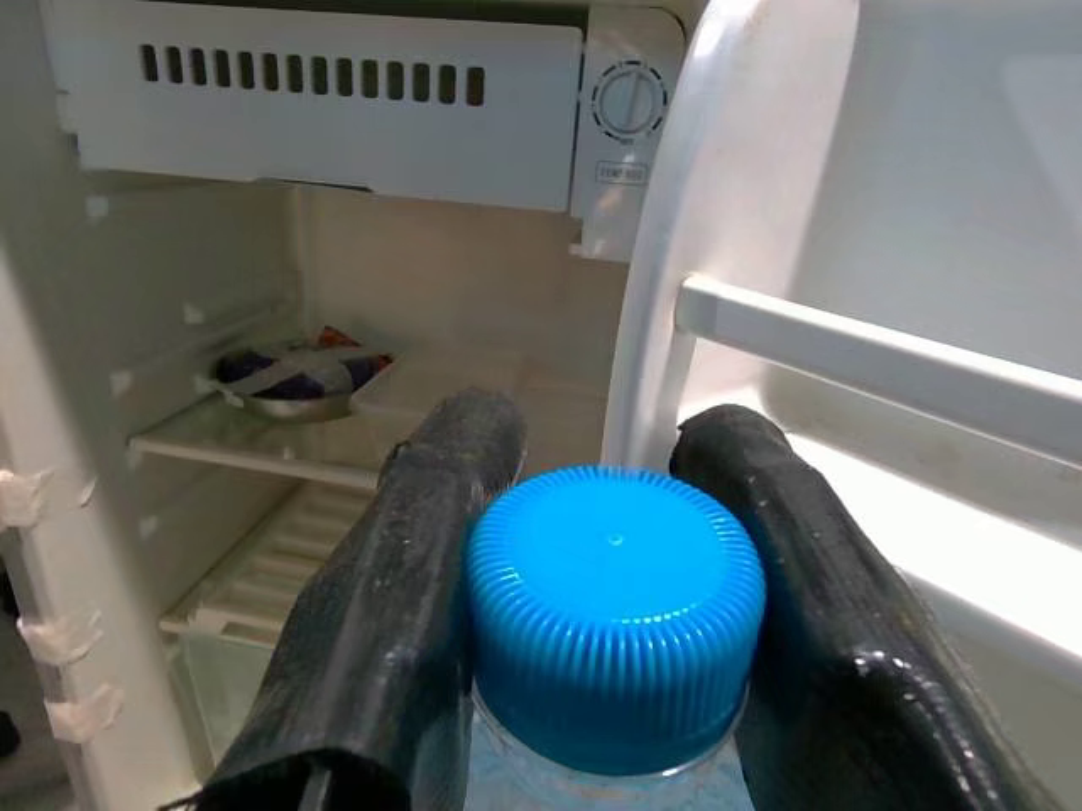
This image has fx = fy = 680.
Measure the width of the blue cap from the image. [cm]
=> About 2.7 cm, judging by the image.
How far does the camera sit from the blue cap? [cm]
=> Approximately 6.0 cm.
